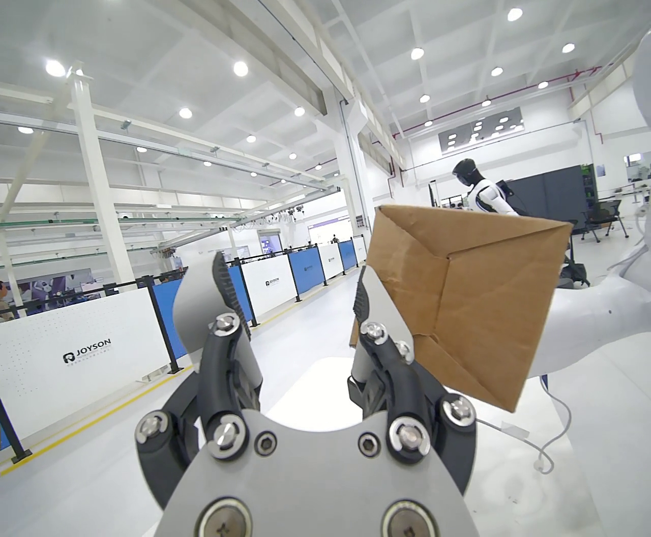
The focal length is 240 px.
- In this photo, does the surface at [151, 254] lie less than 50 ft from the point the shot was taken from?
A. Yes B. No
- A
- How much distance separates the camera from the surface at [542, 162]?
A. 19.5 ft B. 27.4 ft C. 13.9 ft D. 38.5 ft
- B
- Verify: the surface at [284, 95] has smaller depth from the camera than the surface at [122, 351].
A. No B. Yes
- A
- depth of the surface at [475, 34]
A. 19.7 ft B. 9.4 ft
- A
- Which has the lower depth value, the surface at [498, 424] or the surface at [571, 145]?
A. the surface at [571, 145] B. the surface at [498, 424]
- B
